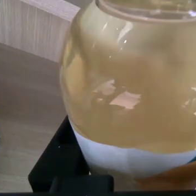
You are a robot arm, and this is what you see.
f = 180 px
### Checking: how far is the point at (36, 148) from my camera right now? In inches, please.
15.7 inches

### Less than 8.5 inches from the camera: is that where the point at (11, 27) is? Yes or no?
no

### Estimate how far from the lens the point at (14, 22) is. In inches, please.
18.3 inches

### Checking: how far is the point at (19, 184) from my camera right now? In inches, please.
13.8 inches

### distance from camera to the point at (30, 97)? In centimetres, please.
47.1 centimetres

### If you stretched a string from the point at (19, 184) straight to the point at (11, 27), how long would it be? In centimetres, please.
36.3 centimetres

